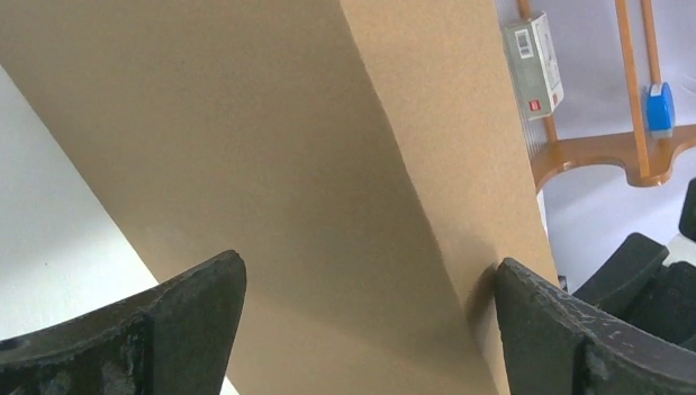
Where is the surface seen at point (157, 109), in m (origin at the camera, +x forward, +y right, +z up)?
(0.158, -0.059, 0.028)

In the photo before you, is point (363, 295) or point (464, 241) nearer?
point (464, 241)

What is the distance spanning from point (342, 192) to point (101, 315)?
0.061m

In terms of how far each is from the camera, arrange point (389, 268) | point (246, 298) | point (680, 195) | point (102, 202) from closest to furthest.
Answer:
point (389, 268), point (246, 298), point (102, 202), point (680, 195)

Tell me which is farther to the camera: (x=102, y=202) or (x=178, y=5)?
(x=102, y=202)

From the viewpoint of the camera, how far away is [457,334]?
0.135 m

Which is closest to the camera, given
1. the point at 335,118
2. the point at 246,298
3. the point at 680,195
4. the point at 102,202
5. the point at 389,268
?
the point at 335,118

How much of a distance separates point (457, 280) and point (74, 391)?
0.086m

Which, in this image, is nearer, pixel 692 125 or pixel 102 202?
pixel 102 202

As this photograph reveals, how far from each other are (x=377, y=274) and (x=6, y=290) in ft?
0.536

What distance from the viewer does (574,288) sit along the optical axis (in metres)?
0.735

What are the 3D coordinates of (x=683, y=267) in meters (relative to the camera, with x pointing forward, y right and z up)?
(0.247, 0.182, -0.038)

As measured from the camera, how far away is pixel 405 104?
0.110 meters

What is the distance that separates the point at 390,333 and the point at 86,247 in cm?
15.4

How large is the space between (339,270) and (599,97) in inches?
23.08

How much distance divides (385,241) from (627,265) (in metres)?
0.188

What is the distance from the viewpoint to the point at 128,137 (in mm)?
182

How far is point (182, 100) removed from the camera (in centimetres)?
14.6

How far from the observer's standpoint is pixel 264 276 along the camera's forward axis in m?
0.183

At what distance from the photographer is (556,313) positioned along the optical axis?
0.094 m

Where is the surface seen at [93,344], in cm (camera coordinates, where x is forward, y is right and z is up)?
(8.0, -4.0, -2.3)

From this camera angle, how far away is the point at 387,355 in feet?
0.537

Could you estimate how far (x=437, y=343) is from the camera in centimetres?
14.3
